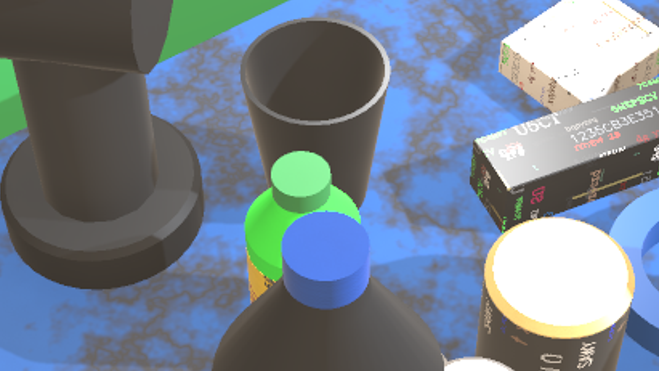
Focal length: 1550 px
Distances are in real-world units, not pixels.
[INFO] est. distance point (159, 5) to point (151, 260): 0.16 m.
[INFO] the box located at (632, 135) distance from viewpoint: 0.91 m.
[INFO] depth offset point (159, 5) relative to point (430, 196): -0.14 m.
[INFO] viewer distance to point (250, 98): 0.85 m.
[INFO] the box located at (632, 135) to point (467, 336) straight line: 0.16 m.
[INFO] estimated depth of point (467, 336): 0.87 m.
